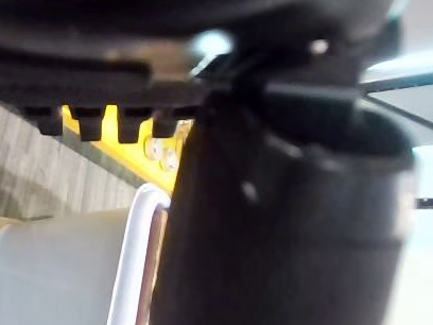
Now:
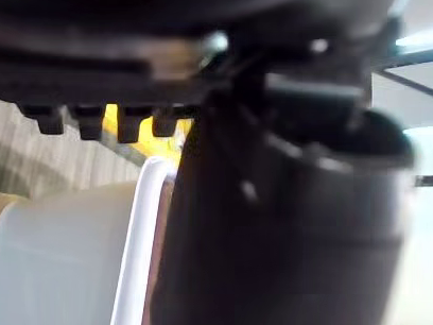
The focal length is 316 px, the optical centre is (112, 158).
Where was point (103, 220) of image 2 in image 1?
[96, 247]
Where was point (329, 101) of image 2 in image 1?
on the gripper
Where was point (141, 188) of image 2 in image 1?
[133, 216]
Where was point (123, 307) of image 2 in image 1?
out of view
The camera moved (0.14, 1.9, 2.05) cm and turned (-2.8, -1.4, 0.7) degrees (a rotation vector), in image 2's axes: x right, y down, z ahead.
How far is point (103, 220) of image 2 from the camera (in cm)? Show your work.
Match in image 1: (96, 247)
Lens distortion: small
Corrected for the turn = (96, 247) rotated by (2.8, 1.4, -0.7) degrees = (105, 231)
Shift in y = 231 - 220 = 11 px
Pixels from centre = 231 - 158 = 73 px
Depth = (focal length × move down - pixels from centre × move ahead) / shift = (316 × 1.9 - 73 × 2.05) / 11 = (600.4 - 149.65) / 11 = 450.75 / 11 = 41.0 cm
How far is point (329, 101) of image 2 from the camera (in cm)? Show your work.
Match in image 1: it moves with the camera, so can't triangulate
Estimated depth ≈ 4.8 cm
